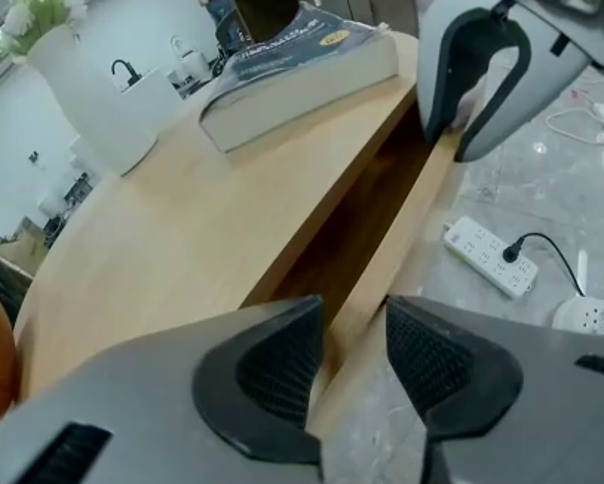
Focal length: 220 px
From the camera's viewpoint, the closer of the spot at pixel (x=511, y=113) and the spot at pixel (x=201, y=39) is the spot at pixel (x=511, y=113).
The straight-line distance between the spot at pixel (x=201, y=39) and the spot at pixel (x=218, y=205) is 514.5cm.
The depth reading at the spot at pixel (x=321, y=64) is 14.0cm.
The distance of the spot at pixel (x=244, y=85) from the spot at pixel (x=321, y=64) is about 6.3cm.
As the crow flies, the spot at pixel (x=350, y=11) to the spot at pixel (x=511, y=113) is 133.8cm.
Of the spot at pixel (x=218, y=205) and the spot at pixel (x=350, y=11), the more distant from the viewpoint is the spot at pixel (x=350, y=11).
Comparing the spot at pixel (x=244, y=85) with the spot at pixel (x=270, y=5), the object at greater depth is the spot at pixel (x=270, y=5).
